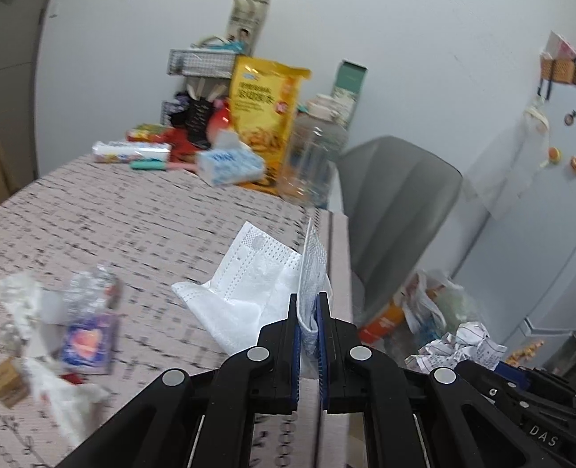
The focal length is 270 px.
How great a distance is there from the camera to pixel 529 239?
699 millimetres

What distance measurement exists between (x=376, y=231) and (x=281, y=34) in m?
0.775

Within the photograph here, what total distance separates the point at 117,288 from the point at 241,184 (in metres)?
0.371

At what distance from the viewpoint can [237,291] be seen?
0.550 feet

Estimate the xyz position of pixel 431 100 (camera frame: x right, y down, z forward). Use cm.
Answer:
(51.8, -49.2, 81.0)

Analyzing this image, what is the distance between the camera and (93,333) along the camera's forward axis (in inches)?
8.21

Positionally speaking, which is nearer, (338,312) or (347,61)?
(338,312)

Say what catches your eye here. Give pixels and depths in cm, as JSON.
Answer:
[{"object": "patterned tablecloth", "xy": [129, 224], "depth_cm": 38.7}, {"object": "white face mask", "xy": [253, 286], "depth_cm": 16.6}]

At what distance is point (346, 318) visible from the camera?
34.1 cm

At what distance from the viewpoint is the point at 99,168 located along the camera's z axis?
20.23 inches

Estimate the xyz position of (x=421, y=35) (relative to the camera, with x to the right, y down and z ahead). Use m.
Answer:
(0.463, -0.712, 0.696)

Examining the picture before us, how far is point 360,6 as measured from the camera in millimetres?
683

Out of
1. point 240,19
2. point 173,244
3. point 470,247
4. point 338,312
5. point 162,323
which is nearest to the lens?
point 162,323

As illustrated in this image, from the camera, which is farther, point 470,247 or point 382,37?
point 470,247

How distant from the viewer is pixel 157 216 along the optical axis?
426 mm

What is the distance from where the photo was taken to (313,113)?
49.6cm

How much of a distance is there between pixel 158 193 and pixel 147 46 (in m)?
0.879

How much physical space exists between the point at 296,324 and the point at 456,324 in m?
0.994
